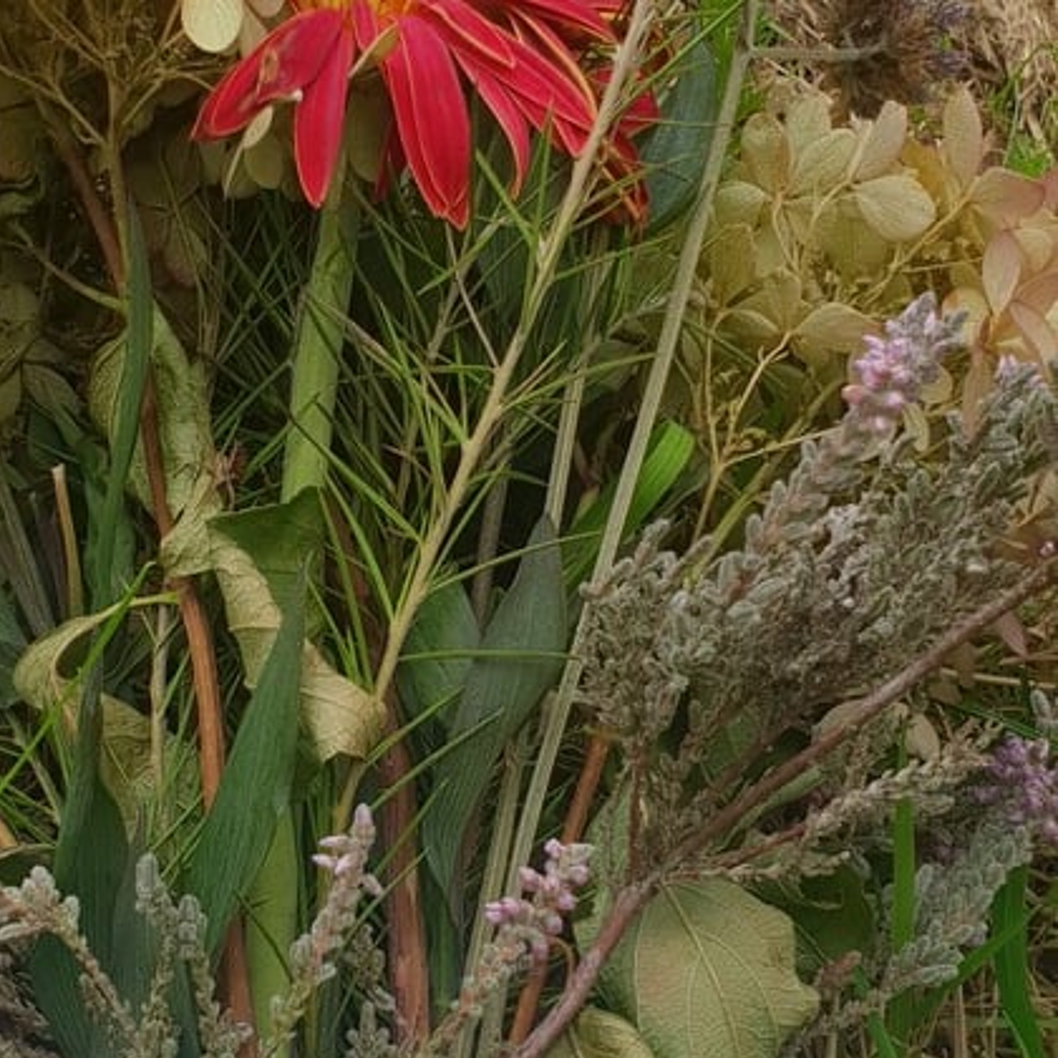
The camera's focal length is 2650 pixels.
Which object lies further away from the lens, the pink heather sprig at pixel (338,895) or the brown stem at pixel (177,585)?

the brown stem

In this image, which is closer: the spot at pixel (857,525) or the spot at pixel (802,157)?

the spot at pixel (857,525)

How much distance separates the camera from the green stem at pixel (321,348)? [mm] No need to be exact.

about 542 millimeters

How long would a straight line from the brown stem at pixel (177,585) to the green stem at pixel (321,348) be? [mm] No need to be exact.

about 57 millimeters

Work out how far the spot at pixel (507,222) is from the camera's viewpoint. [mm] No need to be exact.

about 530 millimeters

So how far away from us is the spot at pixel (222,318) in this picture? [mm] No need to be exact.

about 578 millimeters

